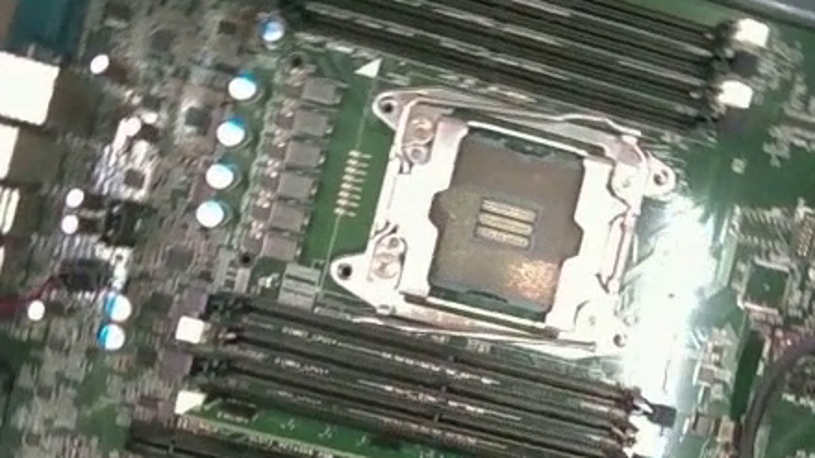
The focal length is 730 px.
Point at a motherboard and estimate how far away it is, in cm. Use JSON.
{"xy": [423, 199], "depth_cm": 23.6}
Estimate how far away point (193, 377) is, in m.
0.24
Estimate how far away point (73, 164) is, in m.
0.24
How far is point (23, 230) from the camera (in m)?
0.23
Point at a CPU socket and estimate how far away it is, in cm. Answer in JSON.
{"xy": [508, 208], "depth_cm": 24.3}
